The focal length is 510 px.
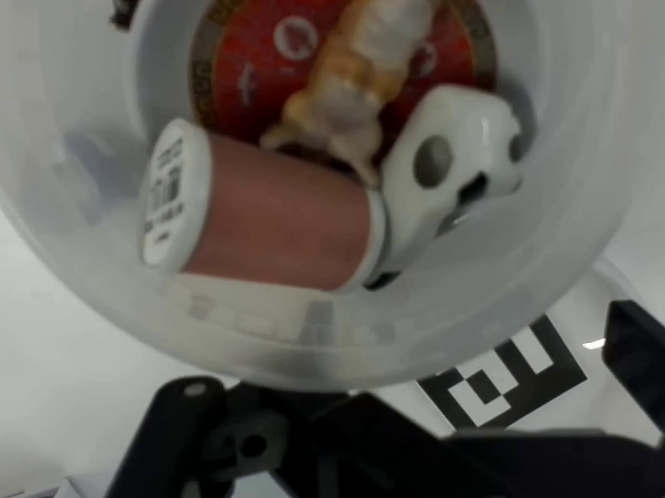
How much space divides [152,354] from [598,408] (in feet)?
0.58

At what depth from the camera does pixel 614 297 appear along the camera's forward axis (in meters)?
0.18

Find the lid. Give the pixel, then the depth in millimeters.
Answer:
[505,377], 195 millimeters

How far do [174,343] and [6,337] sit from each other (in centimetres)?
12.6

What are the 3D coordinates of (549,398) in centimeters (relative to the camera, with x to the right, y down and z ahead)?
(8.8, 6.1, 19.9)

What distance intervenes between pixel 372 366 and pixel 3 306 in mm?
148

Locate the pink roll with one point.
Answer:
[283,211]

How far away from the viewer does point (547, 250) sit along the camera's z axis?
0.312ft

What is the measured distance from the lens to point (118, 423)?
0.670ft

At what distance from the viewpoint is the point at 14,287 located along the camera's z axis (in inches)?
7.23

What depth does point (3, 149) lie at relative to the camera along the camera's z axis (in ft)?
0.28

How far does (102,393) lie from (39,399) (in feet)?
0.07

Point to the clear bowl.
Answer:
[574, 229]

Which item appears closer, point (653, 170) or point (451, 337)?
point (451, 337)

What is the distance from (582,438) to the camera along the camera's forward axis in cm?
9.2

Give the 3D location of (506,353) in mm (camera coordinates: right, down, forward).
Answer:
(67, 41, 191)

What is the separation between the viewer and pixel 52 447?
20.8 cm

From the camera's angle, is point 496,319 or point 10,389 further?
point 10,389

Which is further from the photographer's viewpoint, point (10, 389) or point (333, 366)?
point (10, 389)

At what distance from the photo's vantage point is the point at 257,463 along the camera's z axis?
11.7cm

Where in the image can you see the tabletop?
[20, 319]
